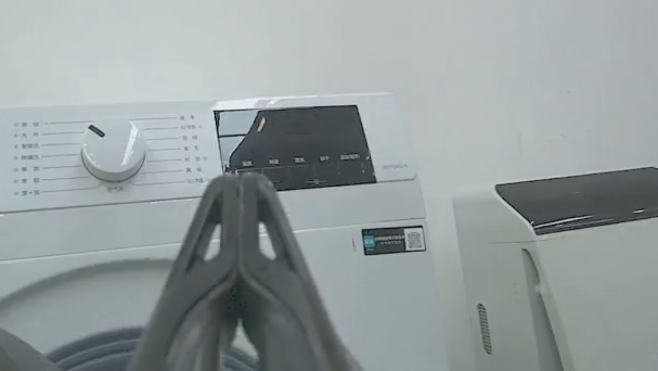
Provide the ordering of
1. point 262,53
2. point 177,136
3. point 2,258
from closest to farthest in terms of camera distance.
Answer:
point 2,258
point 177,136
point 262,53

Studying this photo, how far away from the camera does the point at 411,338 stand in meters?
0.519

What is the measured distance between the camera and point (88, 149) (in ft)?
1.435

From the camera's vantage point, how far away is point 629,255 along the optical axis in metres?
0.833

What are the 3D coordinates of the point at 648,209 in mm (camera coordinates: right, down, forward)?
(473, 36, 864)

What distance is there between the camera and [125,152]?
452 mm

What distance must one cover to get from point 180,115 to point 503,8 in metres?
0.904

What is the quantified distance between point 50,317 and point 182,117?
21.0cm

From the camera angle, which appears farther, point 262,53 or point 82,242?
point 262,53

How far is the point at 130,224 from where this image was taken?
1.474 feet

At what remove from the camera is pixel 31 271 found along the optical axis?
0.413m

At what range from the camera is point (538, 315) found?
2.672ft

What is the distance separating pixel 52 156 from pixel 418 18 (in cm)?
85.0

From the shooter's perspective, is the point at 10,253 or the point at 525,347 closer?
the point at 10,253

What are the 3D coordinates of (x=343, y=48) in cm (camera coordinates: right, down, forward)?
(2.2, -27.0, 104.7)

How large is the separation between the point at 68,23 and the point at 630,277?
99.5 centimetres

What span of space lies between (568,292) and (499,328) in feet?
0.465

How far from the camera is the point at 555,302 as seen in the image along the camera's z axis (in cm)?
78.5

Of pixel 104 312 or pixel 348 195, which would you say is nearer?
pixel 104 312

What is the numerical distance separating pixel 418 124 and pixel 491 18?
11.58 inches

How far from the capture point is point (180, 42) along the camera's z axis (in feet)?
3.107

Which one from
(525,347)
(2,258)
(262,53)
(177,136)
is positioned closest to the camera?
(2,258)

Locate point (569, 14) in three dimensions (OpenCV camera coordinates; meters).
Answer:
(0.518, -0.375, 1.217)
